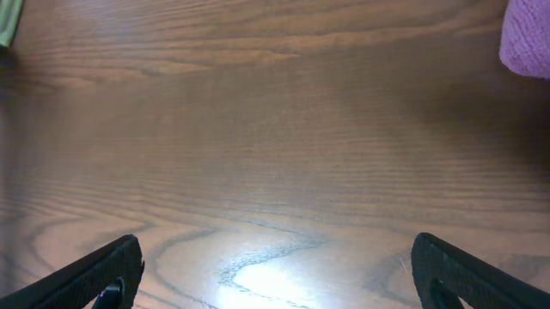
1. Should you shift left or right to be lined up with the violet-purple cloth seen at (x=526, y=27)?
Right
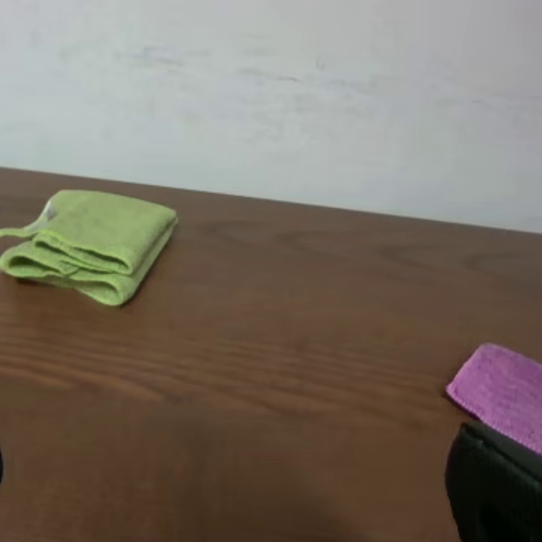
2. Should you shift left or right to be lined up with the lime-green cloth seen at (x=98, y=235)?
Left
